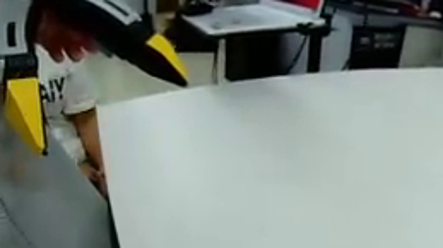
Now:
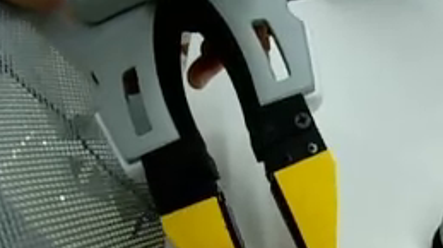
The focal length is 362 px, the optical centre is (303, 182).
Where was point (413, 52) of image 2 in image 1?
[287, 156]
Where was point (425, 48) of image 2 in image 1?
[296, 152]
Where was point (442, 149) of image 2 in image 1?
[312, 241]
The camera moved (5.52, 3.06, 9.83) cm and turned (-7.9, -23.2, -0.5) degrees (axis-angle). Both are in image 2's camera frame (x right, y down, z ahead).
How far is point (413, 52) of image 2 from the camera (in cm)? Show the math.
Match in image 1: (287, 156)
Lens distortion: too large to triangulate
Depth ≈ 31.5 cm
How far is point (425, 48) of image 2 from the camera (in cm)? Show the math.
Match in image 1: (296, 152)
Lens distortion: too large to triangulate
Depth ≈ 32.0 cm
